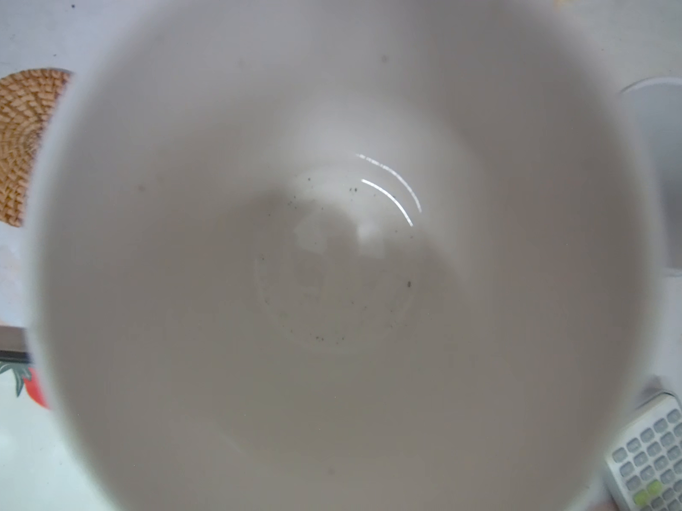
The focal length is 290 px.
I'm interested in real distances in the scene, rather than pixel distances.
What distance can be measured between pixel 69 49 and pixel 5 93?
0.052 m

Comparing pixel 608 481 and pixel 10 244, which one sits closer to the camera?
pixel 10 244

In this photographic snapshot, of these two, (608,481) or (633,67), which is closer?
(608,481)

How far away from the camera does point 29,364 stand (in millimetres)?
175

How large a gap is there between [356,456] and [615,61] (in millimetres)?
377

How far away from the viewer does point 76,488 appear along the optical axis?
0.585ft

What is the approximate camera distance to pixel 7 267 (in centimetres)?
18.8

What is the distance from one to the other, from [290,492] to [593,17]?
407 mm

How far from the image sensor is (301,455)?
82 millimetres

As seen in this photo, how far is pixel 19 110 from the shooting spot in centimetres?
19.6

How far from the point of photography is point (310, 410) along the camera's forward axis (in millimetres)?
98

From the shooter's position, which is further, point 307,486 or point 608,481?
point 608,481

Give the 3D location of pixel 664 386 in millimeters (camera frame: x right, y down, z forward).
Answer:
(278, 106, 255)

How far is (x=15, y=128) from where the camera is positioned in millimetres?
194

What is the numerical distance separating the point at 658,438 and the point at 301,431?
31.6 centimetres

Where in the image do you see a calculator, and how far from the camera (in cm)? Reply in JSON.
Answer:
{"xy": [666, 460], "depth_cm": 23.5}

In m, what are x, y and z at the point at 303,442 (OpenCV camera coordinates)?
(-0.012, 0.054, 0.086)

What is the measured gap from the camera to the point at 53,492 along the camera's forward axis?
0.176 meters
